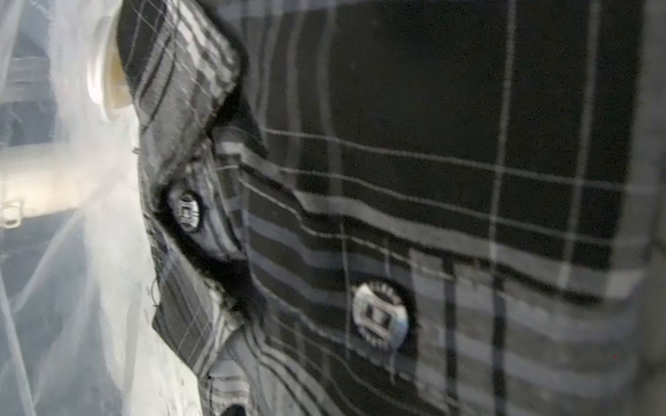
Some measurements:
shallower of the surface at (x=496, y=160) and the surface at (x=400, y=371): The surface at (x=496, y=160).
camera range to the surface at (x=661, y=324): 6.3 cm.
distance camera to the surface at (x=222, y=190): 14.1 cm.
